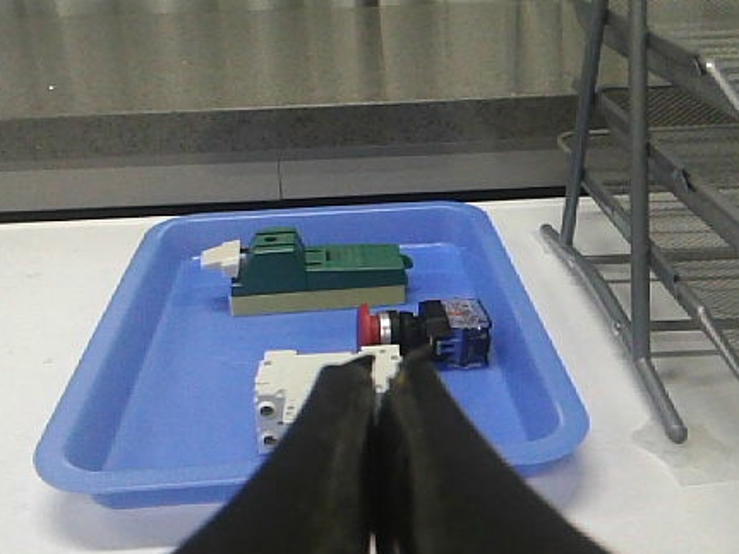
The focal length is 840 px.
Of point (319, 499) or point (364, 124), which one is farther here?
point (364, 124)

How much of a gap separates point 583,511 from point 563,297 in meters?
0.212

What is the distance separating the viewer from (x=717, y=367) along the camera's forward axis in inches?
19.35

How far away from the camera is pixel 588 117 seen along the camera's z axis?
1.841ft

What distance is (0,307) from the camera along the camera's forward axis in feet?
1.963

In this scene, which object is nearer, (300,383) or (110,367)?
(300,383)

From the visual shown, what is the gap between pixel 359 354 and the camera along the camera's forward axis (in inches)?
17.65

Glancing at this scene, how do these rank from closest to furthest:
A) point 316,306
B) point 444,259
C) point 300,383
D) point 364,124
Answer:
point 300,383 → point 316,306 → point 444,259 → point 364,124

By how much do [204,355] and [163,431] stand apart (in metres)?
0.076

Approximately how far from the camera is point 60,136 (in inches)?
28.01

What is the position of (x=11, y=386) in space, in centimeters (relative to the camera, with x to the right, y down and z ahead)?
(-21.2, 6.4, 50.6)

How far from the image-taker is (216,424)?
458 millimetres

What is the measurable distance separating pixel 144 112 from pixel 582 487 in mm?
483

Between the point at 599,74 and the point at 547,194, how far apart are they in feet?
0.713

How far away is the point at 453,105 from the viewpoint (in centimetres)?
71.0

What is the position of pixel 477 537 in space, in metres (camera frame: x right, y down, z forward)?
(0.009, 0.022, 0.075)

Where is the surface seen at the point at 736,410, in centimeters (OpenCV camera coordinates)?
(19.5, 7.1, 45.5)

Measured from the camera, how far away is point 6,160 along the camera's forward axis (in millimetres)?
722

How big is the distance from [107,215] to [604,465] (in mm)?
502

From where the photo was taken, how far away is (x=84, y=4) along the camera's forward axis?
123.0 cm

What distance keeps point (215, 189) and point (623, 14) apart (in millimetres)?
393

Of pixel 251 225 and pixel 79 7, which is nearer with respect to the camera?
pixel 251 225

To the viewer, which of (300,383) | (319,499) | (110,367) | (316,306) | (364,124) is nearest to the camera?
(319,499)
